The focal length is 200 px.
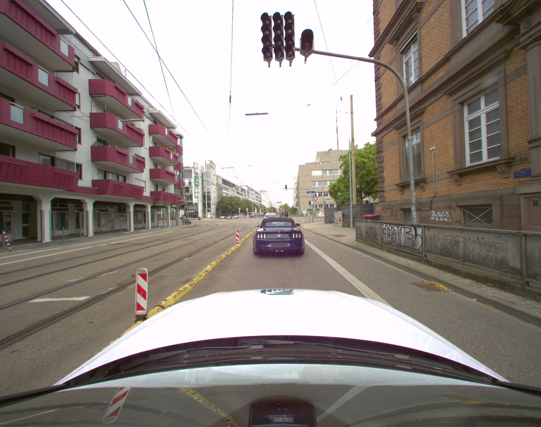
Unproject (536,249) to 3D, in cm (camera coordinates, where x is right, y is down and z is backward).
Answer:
(402, 56, -310)

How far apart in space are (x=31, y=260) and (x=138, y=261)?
16.0 feet

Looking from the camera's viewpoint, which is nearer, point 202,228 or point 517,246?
point 517,246

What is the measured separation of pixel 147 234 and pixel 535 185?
75.7 ft

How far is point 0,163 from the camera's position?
1000 cm

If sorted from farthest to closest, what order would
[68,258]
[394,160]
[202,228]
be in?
[202,228] > [394,160] > [68,258]

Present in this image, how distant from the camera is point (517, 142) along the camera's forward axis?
18.2ft

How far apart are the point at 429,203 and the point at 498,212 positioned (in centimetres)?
255

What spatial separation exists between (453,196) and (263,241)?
7135mm

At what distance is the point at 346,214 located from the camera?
1750 centimetres

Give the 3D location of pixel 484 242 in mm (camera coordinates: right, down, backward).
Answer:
(4002, 564, -3853)

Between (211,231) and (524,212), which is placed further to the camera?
(211,231)

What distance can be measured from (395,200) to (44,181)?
66.9 ft

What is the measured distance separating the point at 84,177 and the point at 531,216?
24.4 metres

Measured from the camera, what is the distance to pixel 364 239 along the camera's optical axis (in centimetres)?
875

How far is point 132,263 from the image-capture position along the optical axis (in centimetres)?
656

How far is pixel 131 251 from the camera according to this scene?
9052 mm

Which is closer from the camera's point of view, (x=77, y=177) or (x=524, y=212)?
(x=524, y=212)

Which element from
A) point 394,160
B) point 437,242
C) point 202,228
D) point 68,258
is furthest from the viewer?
point 202,228

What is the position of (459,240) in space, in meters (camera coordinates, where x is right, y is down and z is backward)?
(3.99, 0.60, -4.35)

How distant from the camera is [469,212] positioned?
6.88 meters

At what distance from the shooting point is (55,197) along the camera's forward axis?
13923 millimetres

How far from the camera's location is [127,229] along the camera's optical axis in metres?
21.3
